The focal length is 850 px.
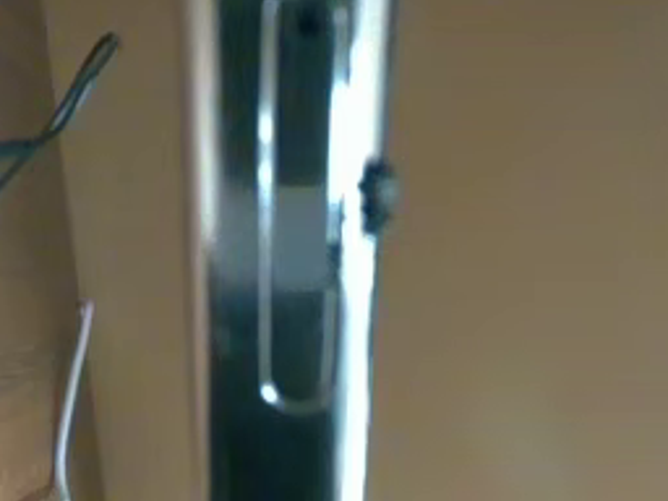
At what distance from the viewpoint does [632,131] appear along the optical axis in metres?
0.84

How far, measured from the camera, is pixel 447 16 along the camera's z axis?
0.85 metres

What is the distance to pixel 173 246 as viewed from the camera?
33.71 inches

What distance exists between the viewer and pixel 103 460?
33.42 inches

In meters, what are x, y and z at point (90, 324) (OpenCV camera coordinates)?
(-0.249, 0.076, 0.851)

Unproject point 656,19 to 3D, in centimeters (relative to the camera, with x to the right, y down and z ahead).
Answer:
(30.8, -22.0, 84.6)

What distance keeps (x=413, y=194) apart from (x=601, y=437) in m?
0.30

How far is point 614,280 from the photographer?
2.750 ft

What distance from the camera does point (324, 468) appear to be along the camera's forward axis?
0.192 ft

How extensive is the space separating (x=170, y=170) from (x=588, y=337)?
1.459 ft

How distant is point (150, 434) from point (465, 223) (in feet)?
1.26

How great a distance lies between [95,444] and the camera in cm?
83.1

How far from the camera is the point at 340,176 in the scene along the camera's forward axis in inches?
2.16

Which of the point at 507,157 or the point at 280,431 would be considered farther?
the point at 507,157

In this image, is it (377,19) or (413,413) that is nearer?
(377,19)

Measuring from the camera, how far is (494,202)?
83.9 centimetres

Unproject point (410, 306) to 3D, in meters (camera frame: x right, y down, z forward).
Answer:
(0.074, 0.056, 0.836)

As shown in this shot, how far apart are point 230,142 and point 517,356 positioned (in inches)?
31.96

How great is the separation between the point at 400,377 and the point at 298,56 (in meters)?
0.80

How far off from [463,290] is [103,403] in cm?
38.1

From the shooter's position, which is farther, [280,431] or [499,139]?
[499,139]
